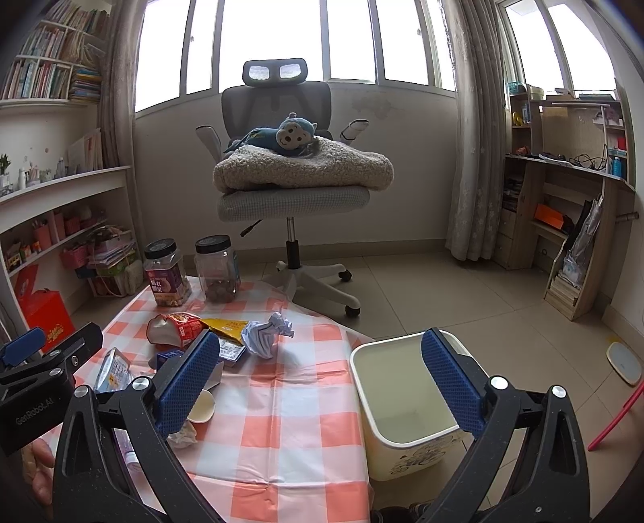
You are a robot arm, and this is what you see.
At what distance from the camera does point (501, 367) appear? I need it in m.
About 0.622 m.
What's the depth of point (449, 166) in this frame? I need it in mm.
About 1378 mm.
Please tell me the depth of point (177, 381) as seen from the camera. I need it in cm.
About 7.1 cm.
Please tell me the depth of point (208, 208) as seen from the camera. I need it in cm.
About 136.4 cm.
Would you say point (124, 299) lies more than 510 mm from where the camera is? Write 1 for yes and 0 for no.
1
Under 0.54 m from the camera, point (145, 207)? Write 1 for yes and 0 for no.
0
